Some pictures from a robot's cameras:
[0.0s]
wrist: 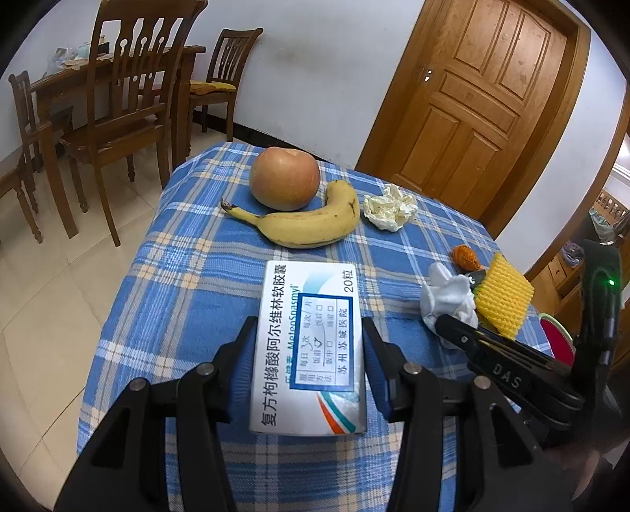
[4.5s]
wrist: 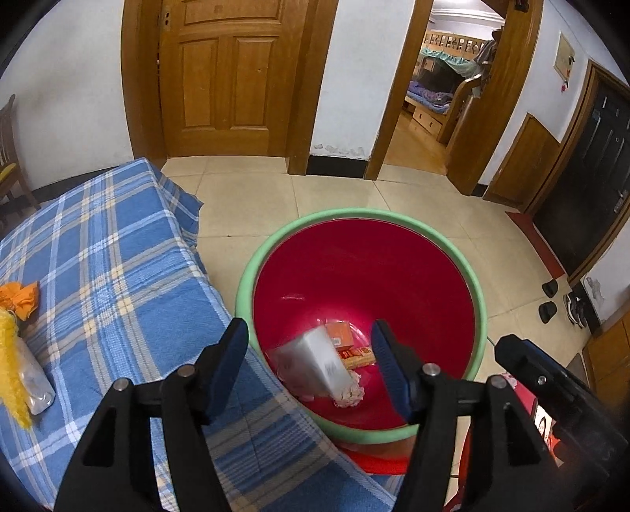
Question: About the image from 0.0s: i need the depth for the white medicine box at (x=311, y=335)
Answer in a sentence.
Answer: From where the picture was taken, the white medicine box at (x=311, y=335) is about 10.5 centimetres away.

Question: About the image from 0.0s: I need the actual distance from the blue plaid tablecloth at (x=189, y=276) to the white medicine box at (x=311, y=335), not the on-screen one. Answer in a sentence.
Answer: The vector from the blue plaid tablecloth at (x=189, y=276) to the white medicine box at (x=311, y=335) has a length of 11.0 centimetres.

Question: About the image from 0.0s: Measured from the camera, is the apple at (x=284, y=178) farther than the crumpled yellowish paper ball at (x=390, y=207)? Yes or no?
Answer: No.

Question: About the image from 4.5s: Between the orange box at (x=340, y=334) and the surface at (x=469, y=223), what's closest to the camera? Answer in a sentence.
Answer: The orange box at (x=340, y=334) and the surface at (x=469, y=223) differ in depth, and the closer of them is the orange box at (x=340, y=334).

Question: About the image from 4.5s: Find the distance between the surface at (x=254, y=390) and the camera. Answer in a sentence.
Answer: The z-distance from the camera to the surface at (x=254, y=390) is 12.2 centimetres.

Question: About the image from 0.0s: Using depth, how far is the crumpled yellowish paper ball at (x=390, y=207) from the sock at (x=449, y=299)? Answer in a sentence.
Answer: The Euclidean distance from the crumpled yellowish paper ball at (x=390, y=207) to the sock at (x=449, y=299) measures 13.9 centimetres.

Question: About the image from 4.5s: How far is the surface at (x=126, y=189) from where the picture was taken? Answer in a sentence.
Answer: Measured from the camera, the surface at (x=126, y=189) is 21.9 centimetres away.

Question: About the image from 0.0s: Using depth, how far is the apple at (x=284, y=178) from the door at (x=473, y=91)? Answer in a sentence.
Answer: As the crow flies, the apple at (x=284, y=178) to the door at (x=473, y=91) is 154.6 centimetres.

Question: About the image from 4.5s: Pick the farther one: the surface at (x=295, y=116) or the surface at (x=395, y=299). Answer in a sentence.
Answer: Of the surface at (x=295, y=116) and the surface at (x=395, y=299), the camera is farther from the surface at (x=295, y=116).

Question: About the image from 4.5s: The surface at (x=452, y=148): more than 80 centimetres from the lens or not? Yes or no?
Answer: Yes.

